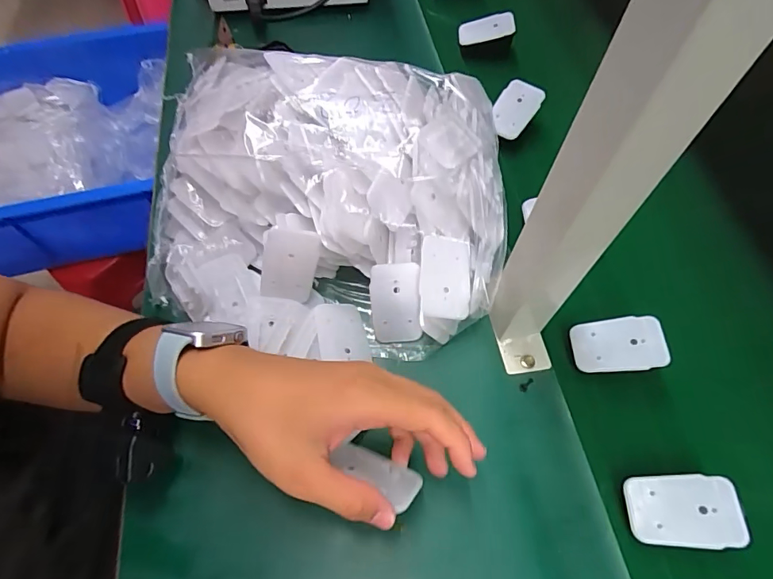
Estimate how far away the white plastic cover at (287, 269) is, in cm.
38.5
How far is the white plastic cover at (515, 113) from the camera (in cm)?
50.1
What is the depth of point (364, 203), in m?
0.357
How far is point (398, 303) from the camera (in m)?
0.384
